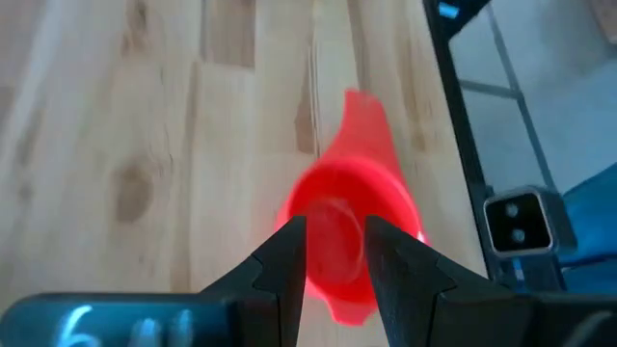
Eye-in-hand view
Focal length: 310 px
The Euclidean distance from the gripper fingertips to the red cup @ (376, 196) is 2.5 inches.
